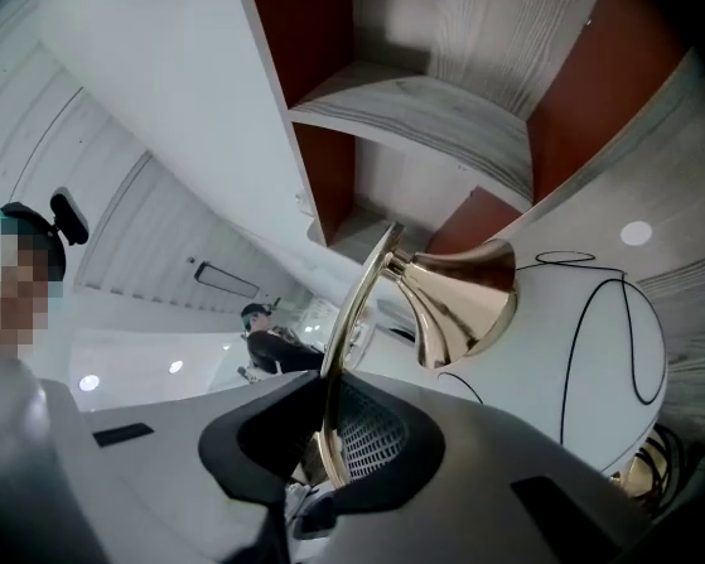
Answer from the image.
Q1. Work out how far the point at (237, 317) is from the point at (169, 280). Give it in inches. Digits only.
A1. 65.0

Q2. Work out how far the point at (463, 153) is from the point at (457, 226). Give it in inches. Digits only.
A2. 6.9

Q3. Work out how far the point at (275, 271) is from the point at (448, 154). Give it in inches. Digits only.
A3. 145.1

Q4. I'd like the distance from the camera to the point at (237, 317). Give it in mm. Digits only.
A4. 2991

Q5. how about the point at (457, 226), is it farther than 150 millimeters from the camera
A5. yep

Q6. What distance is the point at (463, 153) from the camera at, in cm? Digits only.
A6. 10.9

